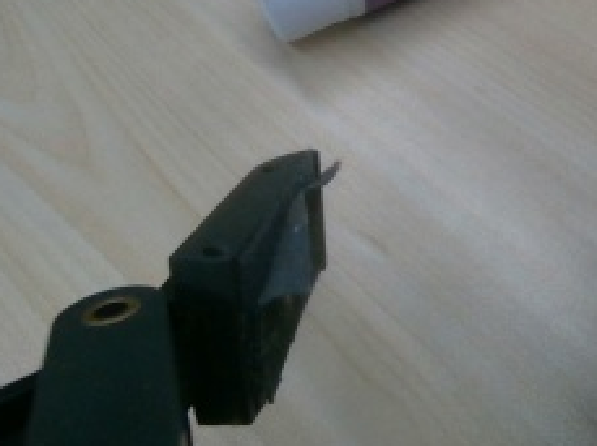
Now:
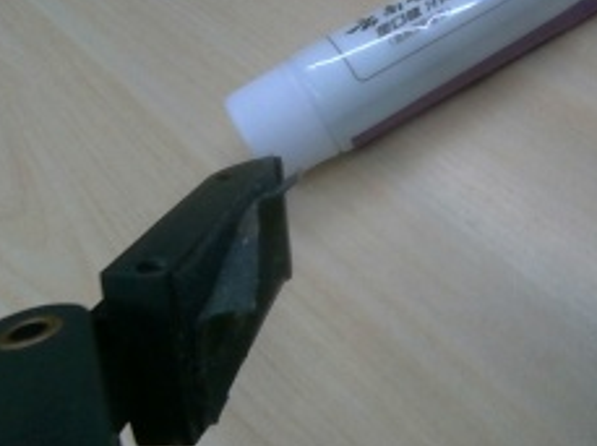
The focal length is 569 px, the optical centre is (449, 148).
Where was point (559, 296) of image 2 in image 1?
[569, 157]
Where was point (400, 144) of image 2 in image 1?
[410, 17]
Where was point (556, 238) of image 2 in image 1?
[566, 106]
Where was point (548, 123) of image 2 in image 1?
[560, 5]
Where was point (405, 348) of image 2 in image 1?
[414, 200]
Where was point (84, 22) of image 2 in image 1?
out of view
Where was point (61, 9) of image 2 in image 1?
out of view
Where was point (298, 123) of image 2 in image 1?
out of view
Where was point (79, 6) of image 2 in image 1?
out of view
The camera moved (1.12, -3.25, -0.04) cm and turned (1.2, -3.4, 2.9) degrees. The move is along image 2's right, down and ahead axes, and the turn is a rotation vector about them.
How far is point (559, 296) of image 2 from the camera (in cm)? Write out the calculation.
In image 1: (569, 157)
Lens distortion: small
Corrected for the turn = (569, 157) rotated by (-1.2, 3.4, -2.9) degrees = (605, 162)
Parallax in y = 162 - 296 = -134 px
Pixels from centre = 162 - 148 = 14 px
Depth = (focal length · move down - pixels from centre · move ahead) / parallax = (569 · (-3.25) - 14 · (-0.04)) / (-134) = (-1849.25 - (-0.56)) / (-134) = -1848.69 / (-134) = 13.8 cm
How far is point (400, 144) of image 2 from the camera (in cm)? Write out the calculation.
In image 1: (410, 17)
Lens distortion: small
Corrected for the turn = (410, 17) rotated by (-1.2, 3.4, -2.9) degrees = (438, 31)
Parallax in y = 31 - 144 = -113 px
Pixels from centre = 31 - 148 = -117 px
Depth = (focal length · move down - pixels from centre · move ahead) / parallax = (569 · (-3.25) - (-117) · (-0.04)) / (-113) = (-1849.25 - 4.68) / (-113) = -1853.93 / (-113) = 16.4 cm
